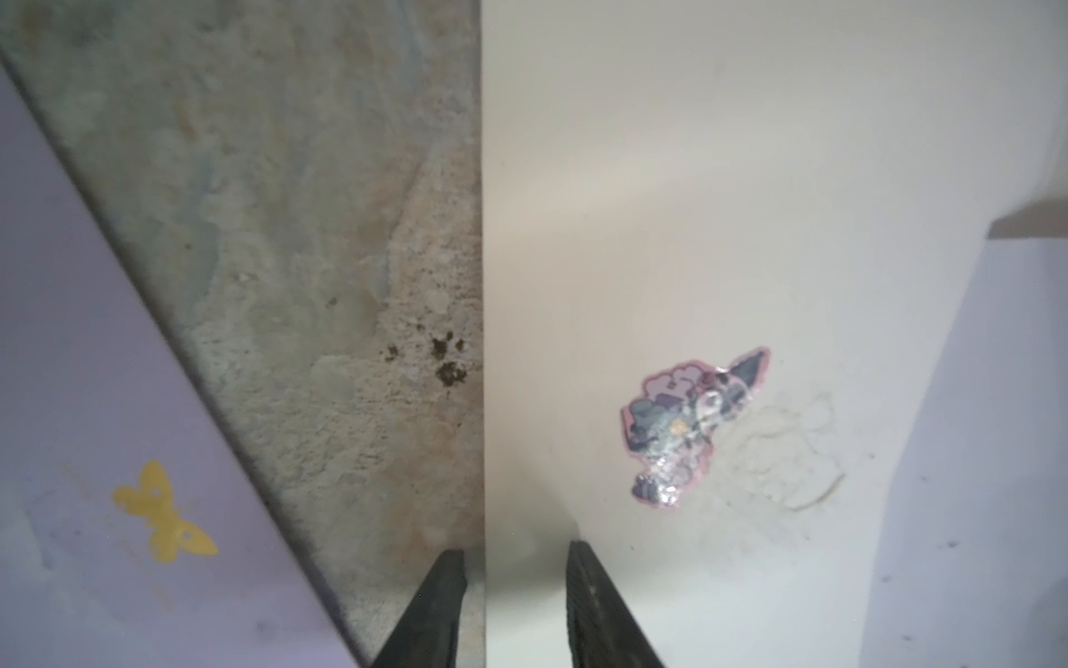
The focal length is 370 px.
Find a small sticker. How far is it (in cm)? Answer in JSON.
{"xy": [691, 397], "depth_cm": 8.3}
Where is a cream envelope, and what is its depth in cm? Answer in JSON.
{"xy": [754, 172], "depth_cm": 7.1}
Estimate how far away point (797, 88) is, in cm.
6.8
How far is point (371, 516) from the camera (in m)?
0.09
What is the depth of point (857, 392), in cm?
8.1
